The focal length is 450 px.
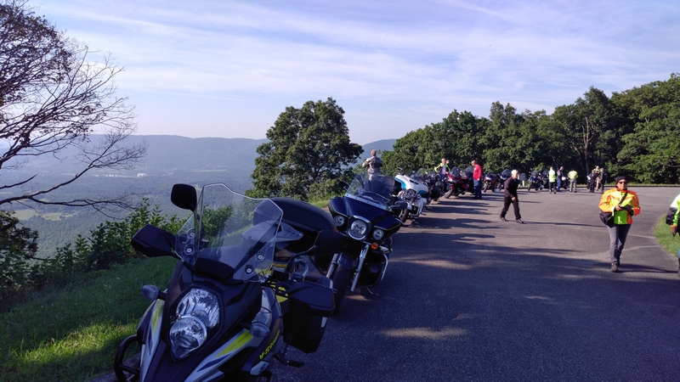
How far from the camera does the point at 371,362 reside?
4215 millimetres

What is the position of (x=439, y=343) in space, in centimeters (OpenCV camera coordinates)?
(104, 159, 469)

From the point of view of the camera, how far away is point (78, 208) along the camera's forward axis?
11883mm

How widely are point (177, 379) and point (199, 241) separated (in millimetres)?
903

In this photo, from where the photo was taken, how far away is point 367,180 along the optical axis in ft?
22.8

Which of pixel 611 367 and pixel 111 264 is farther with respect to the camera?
pixel 111 264

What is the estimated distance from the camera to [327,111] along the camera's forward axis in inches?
1556

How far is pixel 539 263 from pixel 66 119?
34.0 ft

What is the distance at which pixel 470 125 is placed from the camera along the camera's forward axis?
56562 mm

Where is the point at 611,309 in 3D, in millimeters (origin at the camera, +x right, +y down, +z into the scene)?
(3591, 1568, 5969)

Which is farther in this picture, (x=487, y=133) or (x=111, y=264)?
(x=487, y=133)

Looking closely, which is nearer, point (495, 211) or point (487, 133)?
point (495, 211)

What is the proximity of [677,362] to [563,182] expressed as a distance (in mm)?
33015

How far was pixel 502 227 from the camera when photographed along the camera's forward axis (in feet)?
41.6

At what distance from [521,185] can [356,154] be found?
13991 mm

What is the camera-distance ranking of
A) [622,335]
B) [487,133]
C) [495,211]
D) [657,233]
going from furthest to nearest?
[487,133] → [495,211] → [657,233] → [622,335]

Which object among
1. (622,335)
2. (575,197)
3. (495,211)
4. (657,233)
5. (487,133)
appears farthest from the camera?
(487,133)

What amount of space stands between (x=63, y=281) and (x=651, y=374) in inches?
300

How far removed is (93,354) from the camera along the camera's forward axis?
390 centimetres

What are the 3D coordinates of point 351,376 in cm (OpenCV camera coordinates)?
(10, 162, 393)

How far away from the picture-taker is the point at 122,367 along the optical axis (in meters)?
2.52

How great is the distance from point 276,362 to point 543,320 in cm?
331

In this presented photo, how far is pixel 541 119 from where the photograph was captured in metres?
67.9
